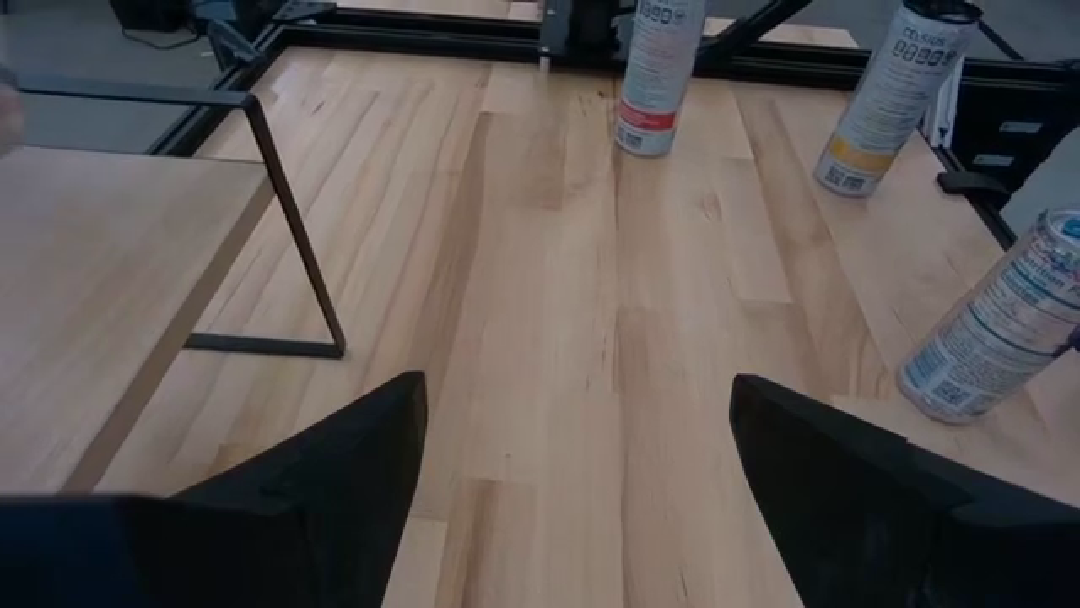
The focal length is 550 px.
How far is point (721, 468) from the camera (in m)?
0.322
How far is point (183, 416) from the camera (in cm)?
32.6
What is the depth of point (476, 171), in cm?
50.0
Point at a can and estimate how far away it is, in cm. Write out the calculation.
Pixel: (932, 27)
Edge pixels: (863, 76), (925, 110)
Size in pixels = √((925 − 863)² + (110 − 76)²) = 71 px
Physical size ≈ 5.5 cm
Distance = focal length × physical size / size in pixels = 550 × 5.5 / 71 = 42.6 cm
